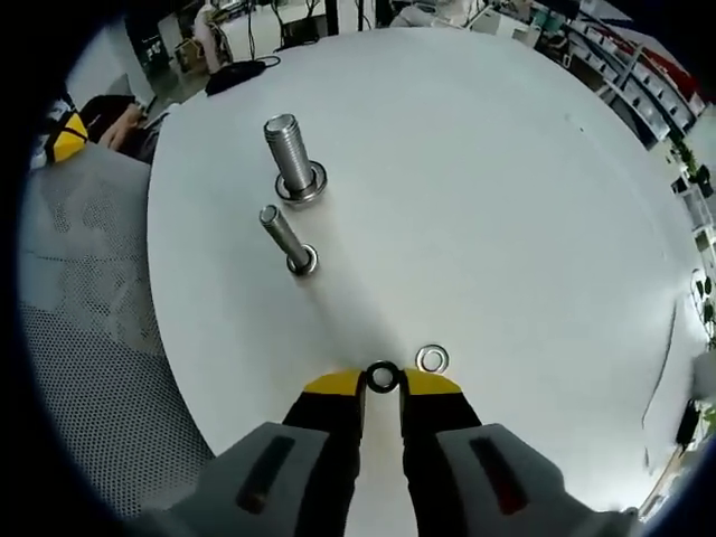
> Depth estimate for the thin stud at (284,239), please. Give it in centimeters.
about 10.4 cm
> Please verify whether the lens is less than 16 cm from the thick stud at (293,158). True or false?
true
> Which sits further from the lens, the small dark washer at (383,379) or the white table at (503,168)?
the white table
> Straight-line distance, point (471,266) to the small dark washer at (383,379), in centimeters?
about 9.1 cm
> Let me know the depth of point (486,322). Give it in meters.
about 0.136 m
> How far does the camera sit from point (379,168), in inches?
about 6.9 in
